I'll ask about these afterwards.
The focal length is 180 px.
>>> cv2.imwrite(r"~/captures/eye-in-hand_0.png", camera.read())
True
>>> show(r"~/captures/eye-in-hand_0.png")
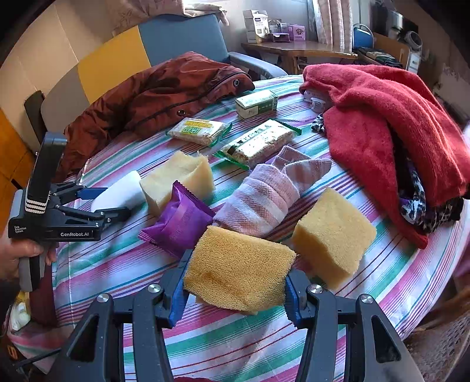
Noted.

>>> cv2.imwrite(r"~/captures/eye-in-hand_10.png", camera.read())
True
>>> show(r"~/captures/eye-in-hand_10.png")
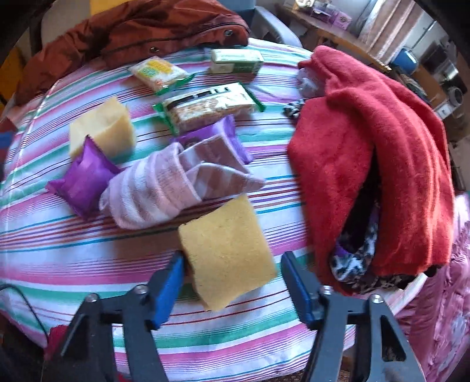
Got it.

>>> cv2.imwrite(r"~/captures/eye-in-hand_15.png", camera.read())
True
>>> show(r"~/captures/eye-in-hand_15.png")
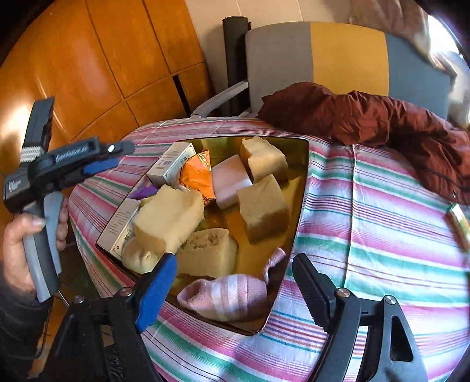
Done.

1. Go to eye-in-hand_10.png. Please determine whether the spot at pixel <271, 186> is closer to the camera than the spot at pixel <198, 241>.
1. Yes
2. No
2. No
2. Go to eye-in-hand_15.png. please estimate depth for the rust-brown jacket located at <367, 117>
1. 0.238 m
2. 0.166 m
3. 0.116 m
1. 0.238 m
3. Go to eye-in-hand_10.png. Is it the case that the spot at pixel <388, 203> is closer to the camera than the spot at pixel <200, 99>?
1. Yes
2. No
1. Yes
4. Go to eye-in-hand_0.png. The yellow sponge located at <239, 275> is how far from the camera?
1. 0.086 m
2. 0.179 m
1. 0.086 m
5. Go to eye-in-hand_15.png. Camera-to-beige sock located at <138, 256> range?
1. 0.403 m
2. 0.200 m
2. 0.200 m
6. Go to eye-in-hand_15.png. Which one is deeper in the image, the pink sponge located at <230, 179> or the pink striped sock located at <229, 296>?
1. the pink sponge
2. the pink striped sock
1. the pink sponge
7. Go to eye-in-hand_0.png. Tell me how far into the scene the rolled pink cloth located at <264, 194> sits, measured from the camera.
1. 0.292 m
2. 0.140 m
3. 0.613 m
2. 0.140 m
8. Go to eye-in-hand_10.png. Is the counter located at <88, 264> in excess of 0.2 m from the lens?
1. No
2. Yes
1. No
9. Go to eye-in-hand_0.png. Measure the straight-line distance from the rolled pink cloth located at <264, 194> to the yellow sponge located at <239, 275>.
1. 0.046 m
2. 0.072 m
2. 0.072 m
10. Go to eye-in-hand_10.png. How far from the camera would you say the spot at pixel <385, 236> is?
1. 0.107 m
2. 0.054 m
1. 0.107 m
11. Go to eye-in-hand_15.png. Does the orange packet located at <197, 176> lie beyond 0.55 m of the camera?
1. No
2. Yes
1. No
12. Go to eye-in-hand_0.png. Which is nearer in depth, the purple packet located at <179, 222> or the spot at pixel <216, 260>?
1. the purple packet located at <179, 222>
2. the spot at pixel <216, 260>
2. the spot at pixel <216, 260>
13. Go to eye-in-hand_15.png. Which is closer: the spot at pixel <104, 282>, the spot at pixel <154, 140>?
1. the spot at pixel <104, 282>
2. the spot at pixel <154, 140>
1. the spot at pixel <104, 282>
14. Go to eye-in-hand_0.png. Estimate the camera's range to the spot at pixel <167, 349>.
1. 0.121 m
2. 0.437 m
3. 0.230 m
1. 0.121 m
